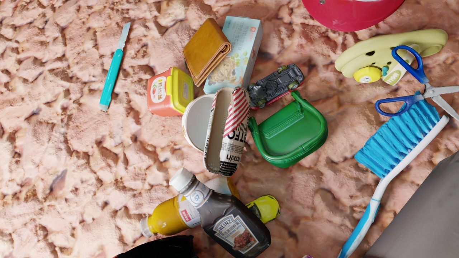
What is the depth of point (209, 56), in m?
0.646
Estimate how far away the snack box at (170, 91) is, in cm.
67.8
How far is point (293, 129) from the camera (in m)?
0.571
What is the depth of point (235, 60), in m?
0.648
